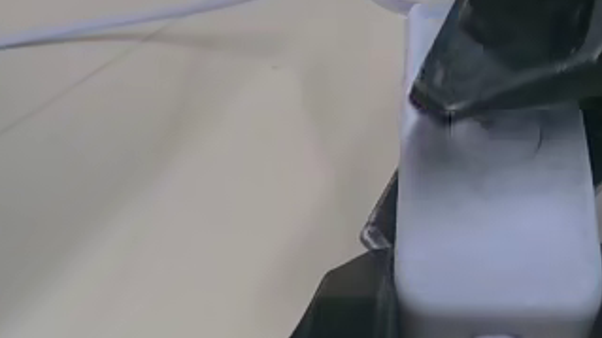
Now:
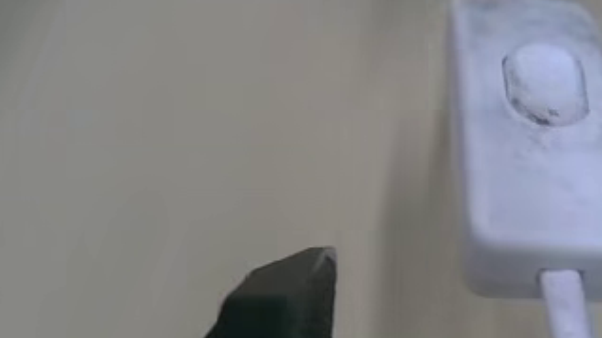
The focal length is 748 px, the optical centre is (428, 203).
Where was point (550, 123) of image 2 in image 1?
moved
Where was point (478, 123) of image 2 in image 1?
moved
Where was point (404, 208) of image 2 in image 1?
out of view
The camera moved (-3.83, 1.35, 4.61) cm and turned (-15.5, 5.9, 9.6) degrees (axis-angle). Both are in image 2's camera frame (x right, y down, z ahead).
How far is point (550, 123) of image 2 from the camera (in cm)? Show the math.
In image 1: it moved, so can't triangulate
Depth ≈ 10.8 cm
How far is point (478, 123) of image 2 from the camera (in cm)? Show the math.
In image 1: it moved, so can't triangulate
Depth ≈ 10.8 cm
